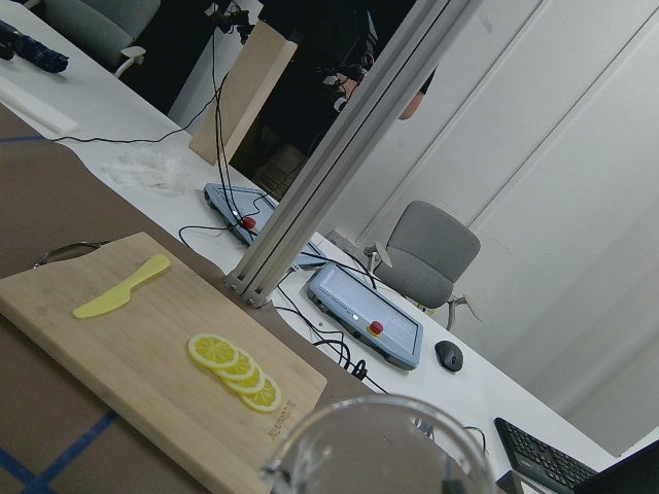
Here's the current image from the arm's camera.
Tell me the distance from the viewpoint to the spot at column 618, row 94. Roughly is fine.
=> Estimated at 87 in.
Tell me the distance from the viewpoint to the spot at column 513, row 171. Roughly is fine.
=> Estimated at 94 in.
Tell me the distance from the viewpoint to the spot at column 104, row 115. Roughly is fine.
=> Estimated at 46 in.
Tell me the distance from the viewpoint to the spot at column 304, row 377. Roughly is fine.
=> Estimated at 24 in.
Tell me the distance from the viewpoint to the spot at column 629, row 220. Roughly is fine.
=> Estimated at 92 in.
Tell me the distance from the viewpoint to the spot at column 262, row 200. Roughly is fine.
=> Estimated at 50 in.
